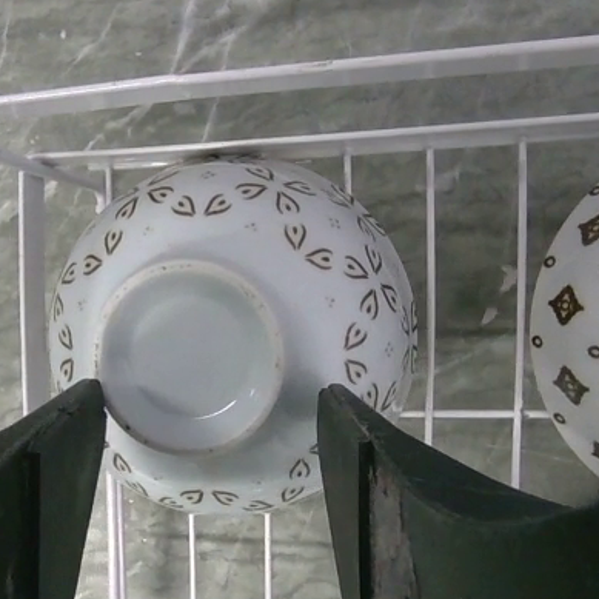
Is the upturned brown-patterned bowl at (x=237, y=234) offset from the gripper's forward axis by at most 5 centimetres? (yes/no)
yes
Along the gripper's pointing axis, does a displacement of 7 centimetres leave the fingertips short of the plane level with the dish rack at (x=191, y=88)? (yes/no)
no
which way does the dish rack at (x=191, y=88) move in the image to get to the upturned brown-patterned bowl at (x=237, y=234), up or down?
down
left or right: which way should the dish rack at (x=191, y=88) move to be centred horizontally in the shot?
right
